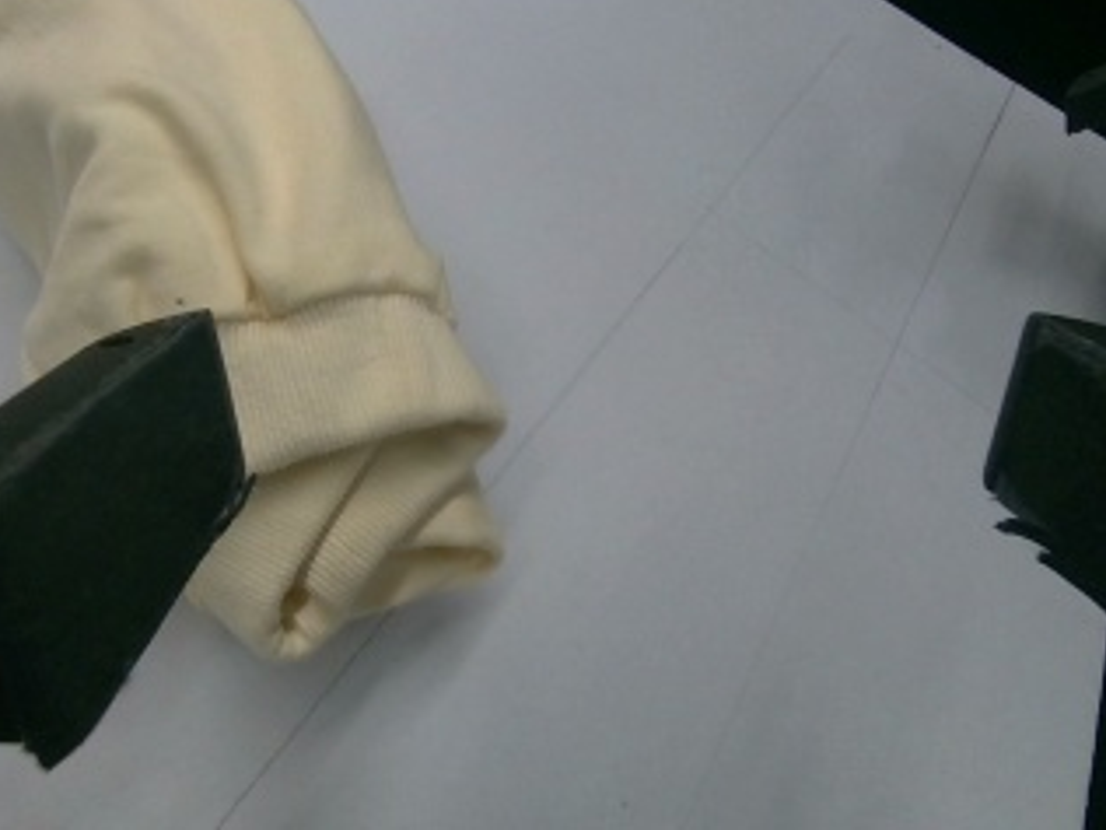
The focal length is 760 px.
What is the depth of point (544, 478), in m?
0.227
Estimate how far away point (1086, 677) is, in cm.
25.2
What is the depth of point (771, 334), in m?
0.284
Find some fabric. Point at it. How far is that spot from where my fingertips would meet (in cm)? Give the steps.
Where the fingertips would meet: pixel (597, 377), depth ≈ 10.8 cm
Fabric: pixel (152, 113), depth ≈ 14.7 cm
Ahead = object depth - fingertip depth = 14.7 - 10.8 = 3.9 cm
Right of the fingertips ≈ -8.5 cm
Down from the fingertips ≈ -5.3 cm
Total distance = √(ahead² + right² + down²) = √(3.9² + (-8.5)² + (-5.3)²) = 10.7 cm
